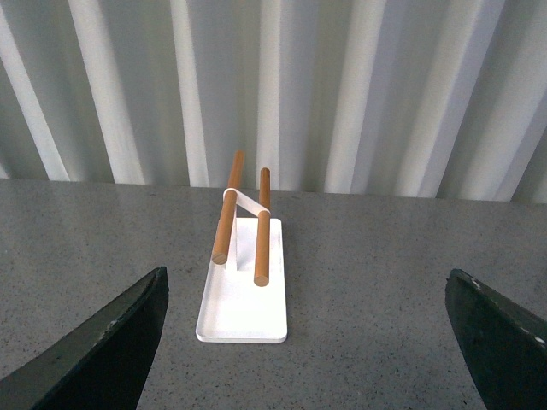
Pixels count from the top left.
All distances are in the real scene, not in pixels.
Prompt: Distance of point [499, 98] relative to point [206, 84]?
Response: The distance of point [206, 84] from point [499, 98] is about 53.7 centimeters.

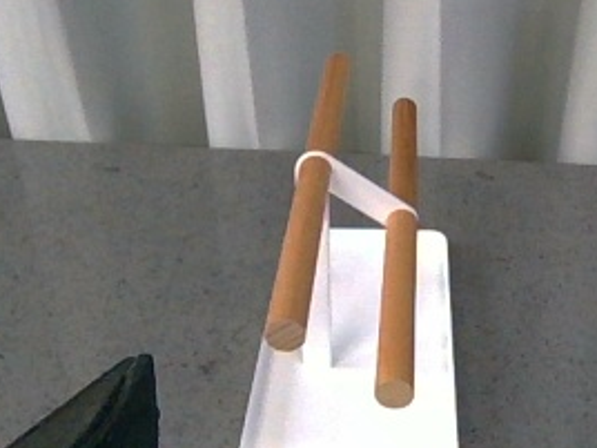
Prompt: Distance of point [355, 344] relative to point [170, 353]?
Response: The distance of point [170, 353] from point [355, 344] is about 10.6 centimeters.

